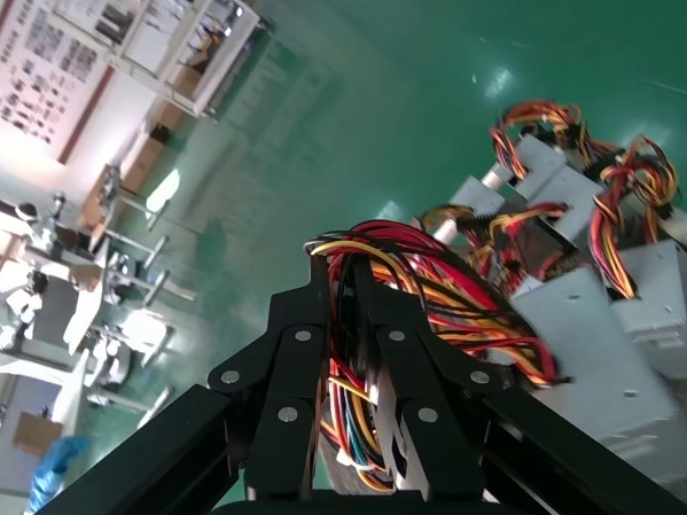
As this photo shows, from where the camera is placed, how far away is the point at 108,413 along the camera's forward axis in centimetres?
469.4

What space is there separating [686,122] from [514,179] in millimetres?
1291

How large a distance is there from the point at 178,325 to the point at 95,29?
424.4 cm

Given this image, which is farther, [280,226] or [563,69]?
[280,226]

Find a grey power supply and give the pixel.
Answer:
[587, 366]

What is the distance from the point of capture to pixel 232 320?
376.3cm

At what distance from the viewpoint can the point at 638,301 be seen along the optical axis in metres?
0.49

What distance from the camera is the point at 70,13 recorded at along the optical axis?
6.05 meters

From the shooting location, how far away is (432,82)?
2.83 m

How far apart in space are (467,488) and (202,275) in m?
4.66

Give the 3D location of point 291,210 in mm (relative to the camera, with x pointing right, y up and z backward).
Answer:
(-387, 345, -3680)

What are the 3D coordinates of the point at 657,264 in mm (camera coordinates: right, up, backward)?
(300, -7, -495)

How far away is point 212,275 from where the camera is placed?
4.36 m

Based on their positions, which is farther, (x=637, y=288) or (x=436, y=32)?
(x=436, y=32)

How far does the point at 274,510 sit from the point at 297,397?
3.1 cm

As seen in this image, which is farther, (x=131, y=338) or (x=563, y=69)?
(x=131, y=338)

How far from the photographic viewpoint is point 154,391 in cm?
430.6

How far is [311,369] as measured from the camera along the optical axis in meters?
0.11
